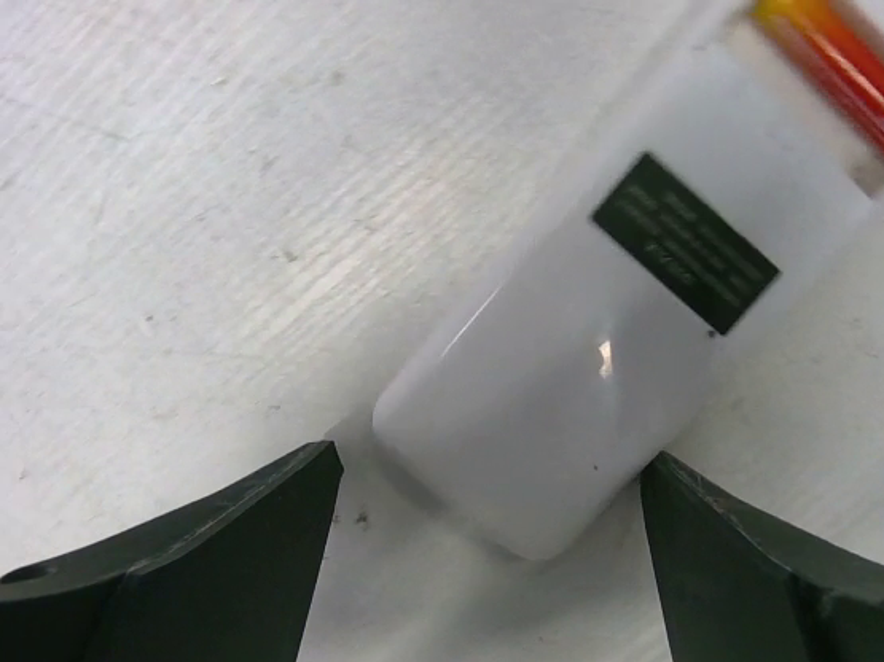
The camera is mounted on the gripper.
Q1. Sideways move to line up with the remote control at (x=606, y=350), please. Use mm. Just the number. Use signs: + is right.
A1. 25

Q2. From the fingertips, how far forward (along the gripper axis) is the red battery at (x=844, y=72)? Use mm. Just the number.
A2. 46

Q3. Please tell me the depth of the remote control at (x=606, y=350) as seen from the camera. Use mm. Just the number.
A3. 128

